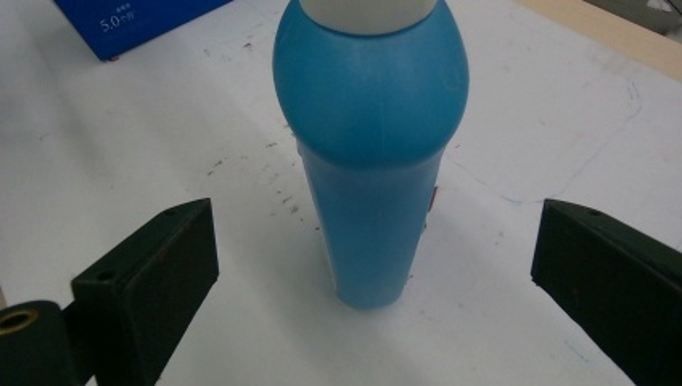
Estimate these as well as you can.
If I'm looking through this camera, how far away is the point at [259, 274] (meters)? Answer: ~0.230 m
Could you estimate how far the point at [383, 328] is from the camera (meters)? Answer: ~0.207 m
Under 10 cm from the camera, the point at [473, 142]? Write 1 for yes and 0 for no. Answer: 0
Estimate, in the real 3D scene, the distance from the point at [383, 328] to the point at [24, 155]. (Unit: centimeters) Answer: ~33.1 cm
